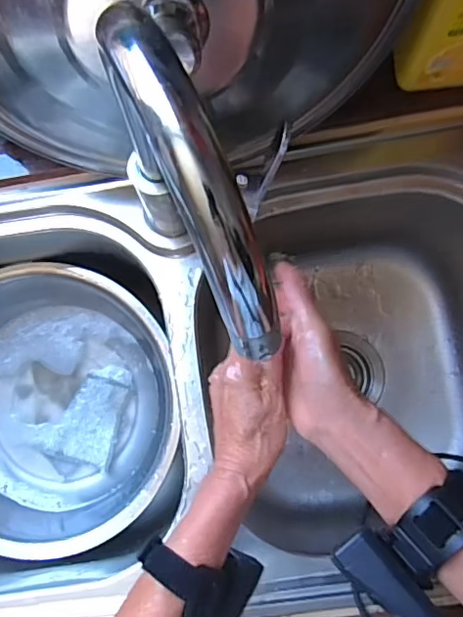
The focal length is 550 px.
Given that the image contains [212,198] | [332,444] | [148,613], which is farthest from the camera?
[332,444]

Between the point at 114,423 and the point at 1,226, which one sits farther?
the point at 114,423

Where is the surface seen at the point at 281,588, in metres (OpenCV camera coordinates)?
(0.043, 0.249, 0.470)

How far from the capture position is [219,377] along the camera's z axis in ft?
1.308

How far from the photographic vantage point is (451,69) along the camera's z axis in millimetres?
482

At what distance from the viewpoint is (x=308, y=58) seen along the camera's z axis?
44.0cm

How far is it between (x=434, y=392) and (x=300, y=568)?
0.934ft

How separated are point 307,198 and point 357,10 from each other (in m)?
0.168

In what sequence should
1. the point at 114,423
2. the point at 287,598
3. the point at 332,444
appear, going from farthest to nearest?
the point at 114,423, the point at 287,598, the point at 332,444

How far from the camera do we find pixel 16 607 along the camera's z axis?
472 mm

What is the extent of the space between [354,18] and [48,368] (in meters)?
0.517

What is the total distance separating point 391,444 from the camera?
1.187 ft

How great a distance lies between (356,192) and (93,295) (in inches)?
12.63

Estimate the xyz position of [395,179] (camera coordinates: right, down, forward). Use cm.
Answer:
(15.2, -11.8, 53.0)

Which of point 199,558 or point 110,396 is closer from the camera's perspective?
point 199,558

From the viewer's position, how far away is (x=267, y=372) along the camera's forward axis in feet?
1.329

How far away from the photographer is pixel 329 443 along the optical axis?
380 millimetres

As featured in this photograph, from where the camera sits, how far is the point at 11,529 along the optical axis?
0.652m

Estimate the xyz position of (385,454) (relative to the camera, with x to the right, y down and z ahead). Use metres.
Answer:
(0.100, 0.097, 0.359)

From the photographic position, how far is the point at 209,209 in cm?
19.5

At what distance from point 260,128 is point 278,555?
37.9 centimetres
